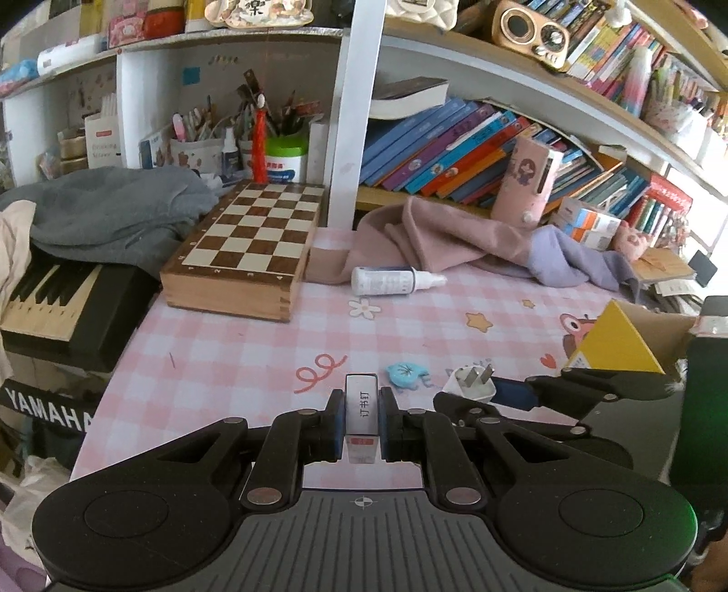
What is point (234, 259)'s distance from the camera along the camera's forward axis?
13.57 inches

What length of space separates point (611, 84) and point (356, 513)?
75.8 cm

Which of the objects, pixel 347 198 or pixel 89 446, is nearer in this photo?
pixel 89 446

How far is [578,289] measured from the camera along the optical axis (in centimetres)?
52.5

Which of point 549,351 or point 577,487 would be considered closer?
point 577,487

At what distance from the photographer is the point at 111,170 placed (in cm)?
39.9

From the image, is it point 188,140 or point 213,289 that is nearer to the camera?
point 213,289

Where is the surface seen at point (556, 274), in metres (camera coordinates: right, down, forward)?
(0.317, -0.066, 0.502)

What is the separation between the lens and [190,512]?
5.1cm

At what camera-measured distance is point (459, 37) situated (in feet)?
1.121

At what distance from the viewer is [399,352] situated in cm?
35.1

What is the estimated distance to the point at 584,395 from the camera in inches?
6.41

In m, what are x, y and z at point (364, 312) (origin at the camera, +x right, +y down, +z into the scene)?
(-0.002, -0.003, 0.389)

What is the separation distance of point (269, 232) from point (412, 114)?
11.13 inches

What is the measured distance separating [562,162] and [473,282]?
335mm

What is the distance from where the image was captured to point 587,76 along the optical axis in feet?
1.333

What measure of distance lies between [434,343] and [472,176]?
1.163 feet
